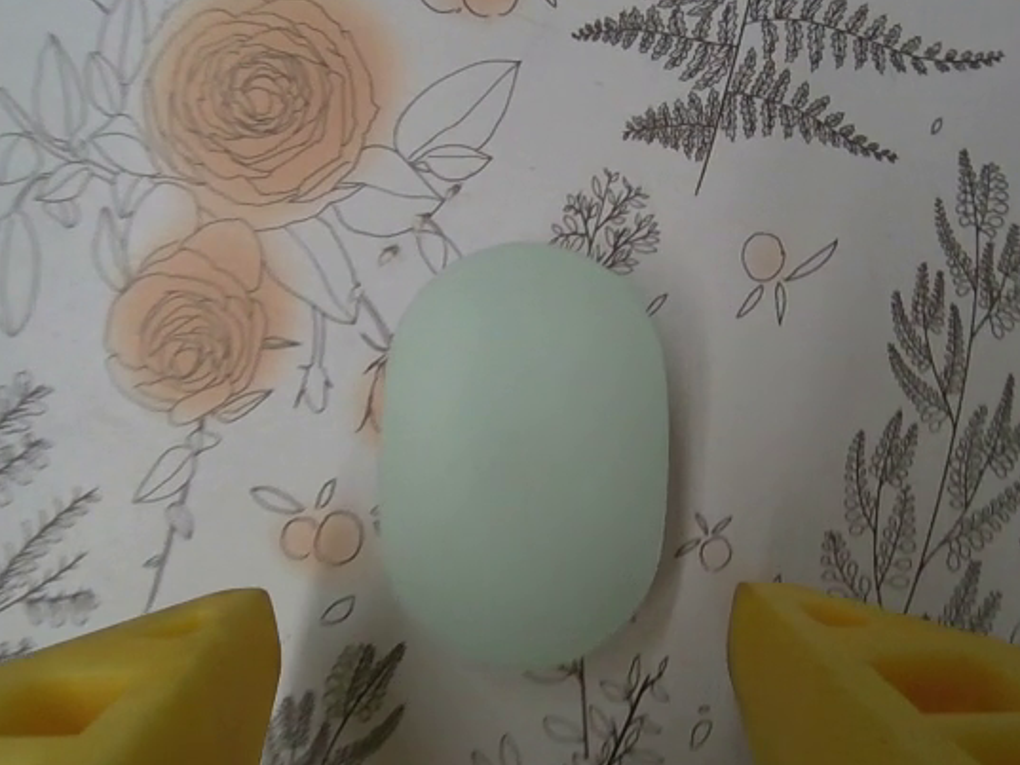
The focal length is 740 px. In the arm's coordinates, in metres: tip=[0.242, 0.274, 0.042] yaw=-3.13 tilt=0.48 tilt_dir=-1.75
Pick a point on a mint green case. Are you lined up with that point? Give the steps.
Mint green case: at (525, 454)
Where the gripper would land: (486, 563)
Error right in the picture ≈ 0.006 m
Error up in the picture ≈ 0.018 m
Picture right, in the arm's axes = (cos(yaw), sin(yaw)) = (cos(-3.13), sin(-3.13)) = (-1.000, -0.012)
Picture up, in the arm's axes = (-sin(yaw), cos(yaw)) = (0.012, -1.000)
Move = error right × picture right + error up × picture up = 0.006 × (-1.000, -0.012) + 0.018 × (0.012, -1.000) = (-0.006, -0.018) m
Target = tip + move = (0.242, 0.274) + (-0.006, -0.018) = (0.236, 0.256) m
Length of the move = √((-0.006)² + (-0.018)²) = 0.019 m
Lined up (within 0.02 m)? 0.019 < 0.02, so yes
